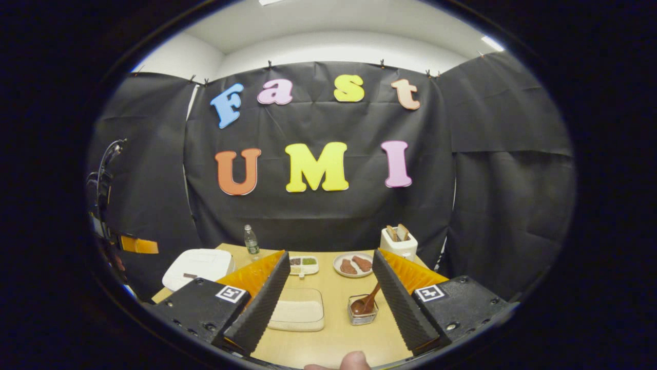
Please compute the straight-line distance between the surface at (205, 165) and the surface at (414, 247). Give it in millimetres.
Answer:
1246
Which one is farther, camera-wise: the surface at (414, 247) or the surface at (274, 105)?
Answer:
surface at (274, 105)
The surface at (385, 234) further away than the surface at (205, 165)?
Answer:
No
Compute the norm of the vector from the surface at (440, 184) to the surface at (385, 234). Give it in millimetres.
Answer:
596
